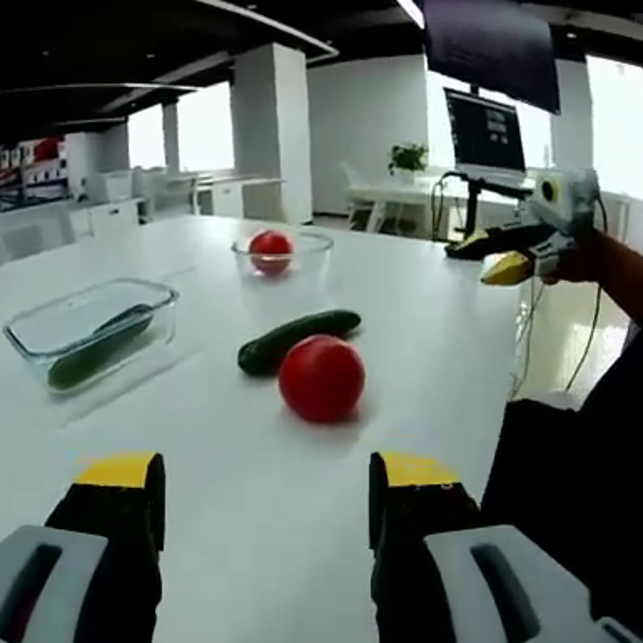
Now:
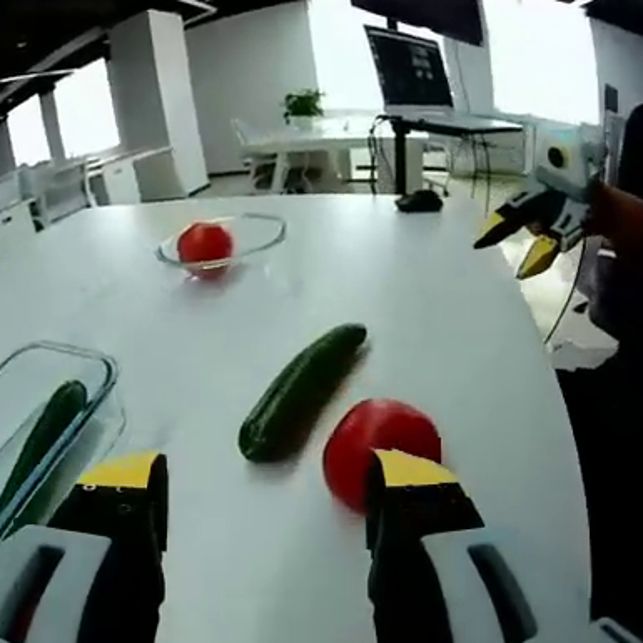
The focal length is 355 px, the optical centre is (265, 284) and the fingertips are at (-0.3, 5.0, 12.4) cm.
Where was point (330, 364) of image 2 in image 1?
[322, 330]
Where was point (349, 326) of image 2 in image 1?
[348, 312]
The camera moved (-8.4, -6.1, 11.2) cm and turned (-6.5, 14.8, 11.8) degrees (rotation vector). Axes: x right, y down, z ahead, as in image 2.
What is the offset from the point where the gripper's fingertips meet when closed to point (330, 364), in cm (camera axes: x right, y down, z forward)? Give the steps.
Same point in image 1: (322, 330)
Lens distortion: small
Corrected for the turn = (322, 330) rotated by (6.5, -14.8, -11.8) degrees = (234, 286)
Shift in x = 234 - 330 = -96 px
Pixels from centre = 234 - 265 = -31 px
Depth = (focal length · move right - pixels from centre · move ahead) / shift = (355 · (-8.4) - (-31) · 11.2) / (-96) = (-2982 - (-347.2)) / (-96) = -2634.8 / (-96) = 27.4 cm
Right of the camera ≈ 5.2 cm
Down from the camera ≈ 6.4 cm
Offset = (right, down, depth) - fingertips = (5.2, 6.4, 27.4) - (-0.3, 5.0, 12.4) = (5.5, 1.4, 15.0) cm
Between the fingers? no
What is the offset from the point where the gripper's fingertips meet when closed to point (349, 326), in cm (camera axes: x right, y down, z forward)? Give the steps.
Same point in image 1: (348, 312)
Lens distortion: small
Corrected for the turn = (348, 312) rotated by (6.5, -14.8, -11.8) degrees = (255, 264)
Shift in x = 255 - 349 = -94 px
Pixels from centre = 255 - 265 = -10 px
Depth = (focal length · move right - pixels from centre · move ahead) / shift = (355 · (-8.4) - (-10) · 11.2) / (-94) = (-2982 - (-112)) / (-94) = -2870 / (-94) = 30.5 cm
Right of the camera ≈ 7.5 cm
Down from the camera ≈ 3.7 cm
Offset = (right, down, depth) - fingertips = (7.5, 3.7, 30.5) - (-0.3, 5.0, 12.4) = (7.8, -1.3, 18.1) cm
Between the fingers? no
